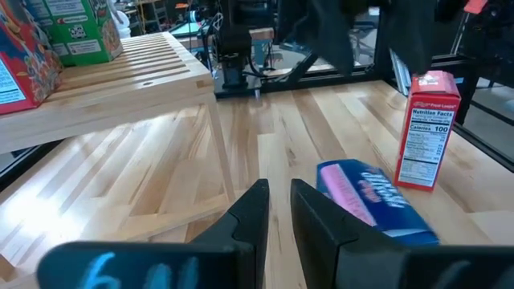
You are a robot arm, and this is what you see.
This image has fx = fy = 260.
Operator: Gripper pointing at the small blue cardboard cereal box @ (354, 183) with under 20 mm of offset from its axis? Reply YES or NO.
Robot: NO
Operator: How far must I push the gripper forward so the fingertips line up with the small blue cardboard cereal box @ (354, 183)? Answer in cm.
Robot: 3.9 cm
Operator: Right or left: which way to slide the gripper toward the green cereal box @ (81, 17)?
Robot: left
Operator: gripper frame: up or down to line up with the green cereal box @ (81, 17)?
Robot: up
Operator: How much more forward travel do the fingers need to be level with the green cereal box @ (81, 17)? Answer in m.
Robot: 0.238 m
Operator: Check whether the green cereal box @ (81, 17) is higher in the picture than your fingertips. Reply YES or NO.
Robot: YES
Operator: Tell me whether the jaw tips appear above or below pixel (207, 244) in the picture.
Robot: above
